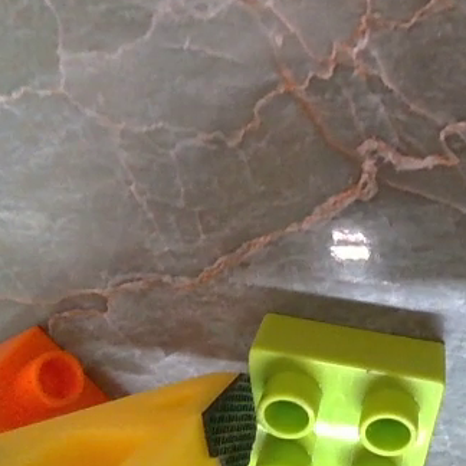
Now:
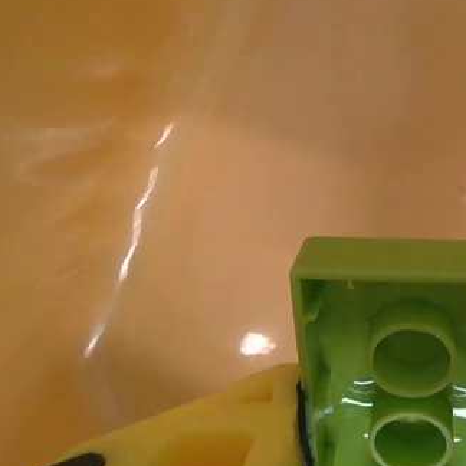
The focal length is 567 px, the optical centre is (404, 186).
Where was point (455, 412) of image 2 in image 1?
moved
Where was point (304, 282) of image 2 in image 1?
moved
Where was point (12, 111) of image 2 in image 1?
out of view
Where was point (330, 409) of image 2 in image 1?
moved
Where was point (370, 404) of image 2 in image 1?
moved
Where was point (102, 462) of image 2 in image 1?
on the gripper
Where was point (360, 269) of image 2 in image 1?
moved
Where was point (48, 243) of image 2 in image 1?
out of view
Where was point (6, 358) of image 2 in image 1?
out of view
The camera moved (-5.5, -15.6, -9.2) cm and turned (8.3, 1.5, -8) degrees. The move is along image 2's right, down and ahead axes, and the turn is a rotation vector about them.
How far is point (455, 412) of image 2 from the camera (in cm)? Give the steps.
Same point in image 1: it moved, so can't triangulate
Depth ≈ 8.4 cm
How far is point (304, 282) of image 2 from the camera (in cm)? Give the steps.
Same point in image 1: it moved, so can't triangulate
Depth ≈ 7.6 cm
